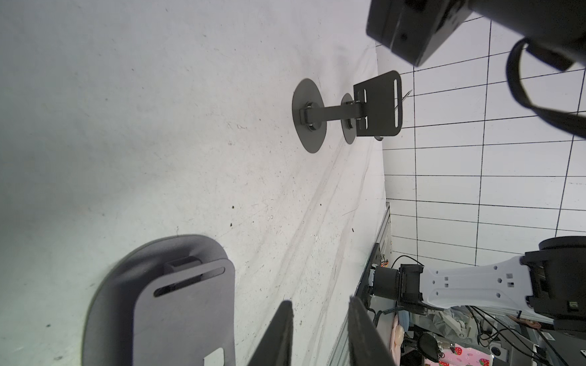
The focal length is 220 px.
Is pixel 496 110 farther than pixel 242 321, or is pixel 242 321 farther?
pixel 496 110

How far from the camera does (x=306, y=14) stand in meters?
0.278

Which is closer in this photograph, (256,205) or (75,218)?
(75,218)

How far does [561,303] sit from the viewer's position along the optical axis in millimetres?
217

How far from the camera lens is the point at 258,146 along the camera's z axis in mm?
209

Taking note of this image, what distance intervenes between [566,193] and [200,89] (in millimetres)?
802

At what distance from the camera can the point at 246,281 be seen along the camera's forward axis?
0.198 metres

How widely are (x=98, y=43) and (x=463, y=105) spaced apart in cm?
69.9

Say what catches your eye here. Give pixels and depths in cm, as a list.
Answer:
- black stand (330, 113): 26.0 cm
- folded stand (174, 308): 13.0 cm

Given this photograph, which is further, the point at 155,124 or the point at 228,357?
the point at 228,357

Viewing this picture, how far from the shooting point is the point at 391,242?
0.761m

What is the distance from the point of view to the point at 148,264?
13.3 centimetres

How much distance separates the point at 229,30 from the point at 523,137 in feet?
2.267

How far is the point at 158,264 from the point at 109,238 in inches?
1.12

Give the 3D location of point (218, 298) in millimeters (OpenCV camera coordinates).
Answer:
(-48, 71, 153)

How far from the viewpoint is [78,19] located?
11.0 cm

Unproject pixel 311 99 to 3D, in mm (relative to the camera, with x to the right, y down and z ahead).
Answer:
(26, -102, 290)

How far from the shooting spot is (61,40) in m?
0.106
